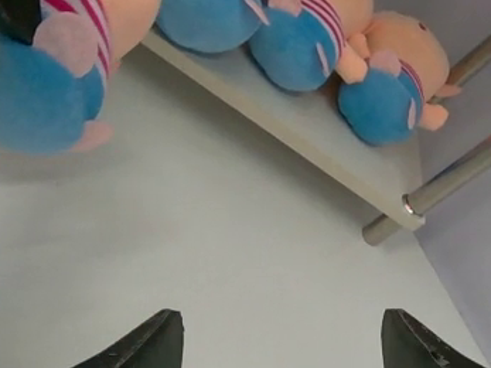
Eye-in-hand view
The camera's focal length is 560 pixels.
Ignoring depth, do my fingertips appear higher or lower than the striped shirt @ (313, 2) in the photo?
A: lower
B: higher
A
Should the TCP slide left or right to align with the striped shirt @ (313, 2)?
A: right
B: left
A
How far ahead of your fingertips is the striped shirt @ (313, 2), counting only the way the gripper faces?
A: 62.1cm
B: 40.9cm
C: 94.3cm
B
